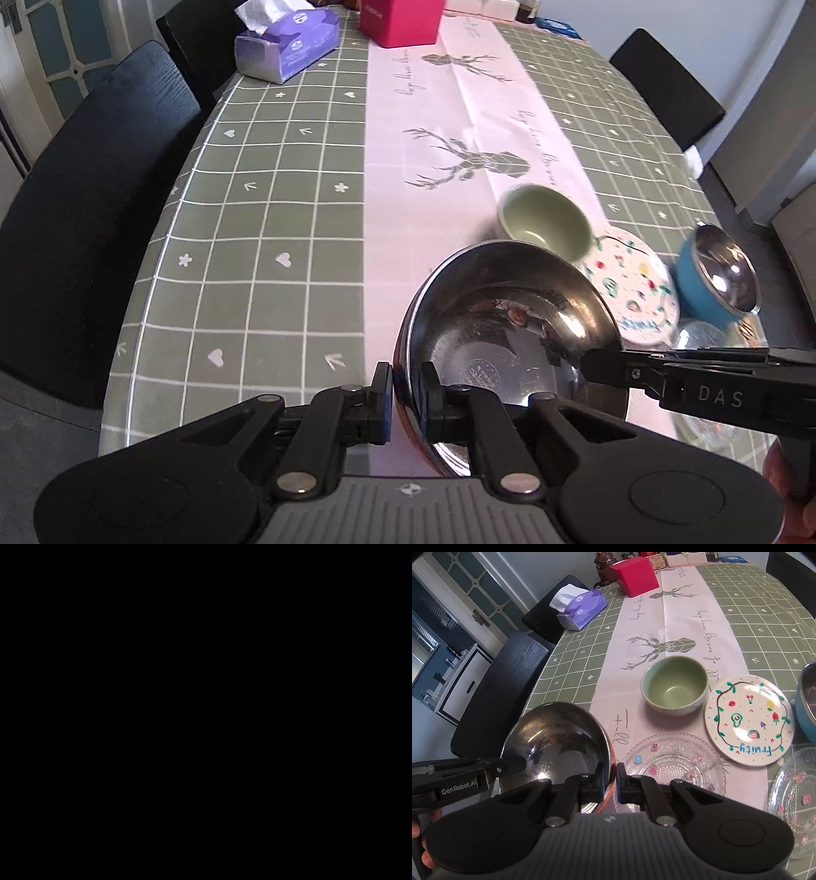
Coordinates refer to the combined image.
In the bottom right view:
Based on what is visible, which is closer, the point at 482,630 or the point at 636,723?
the point at 636,723

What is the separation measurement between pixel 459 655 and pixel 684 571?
91.47 inches

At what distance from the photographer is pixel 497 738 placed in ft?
1.386

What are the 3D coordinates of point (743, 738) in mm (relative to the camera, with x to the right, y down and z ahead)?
(183, 24, 215)

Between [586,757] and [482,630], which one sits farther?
[482,630]

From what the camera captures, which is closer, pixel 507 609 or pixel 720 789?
pixel 720 789

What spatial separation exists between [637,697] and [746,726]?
0.192m

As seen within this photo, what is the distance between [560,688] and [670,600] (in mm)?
407

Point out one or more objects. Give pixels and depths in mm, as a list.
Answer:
- green bowl (674, 687): 295 mm
- fruit plate (749, 719): 221 mm

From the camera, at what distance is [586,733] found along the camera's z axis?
0.177 metres

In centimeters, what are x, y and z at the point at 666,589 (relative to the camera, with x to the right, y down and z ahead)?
(18.2, -43.9, 49.9)

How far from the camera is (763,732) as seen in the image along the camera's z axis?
0.665ft

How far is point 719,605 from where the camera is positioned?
36.9cm

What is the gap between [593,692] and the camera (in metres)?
0.386

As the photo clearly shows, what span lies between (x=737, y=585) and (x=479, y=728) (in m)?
0.868

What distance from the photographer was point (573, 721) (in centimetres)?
17.6

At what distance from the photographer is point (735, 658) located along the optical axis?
281 millimetres

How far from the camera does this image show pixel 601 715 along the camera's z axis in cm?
34.8
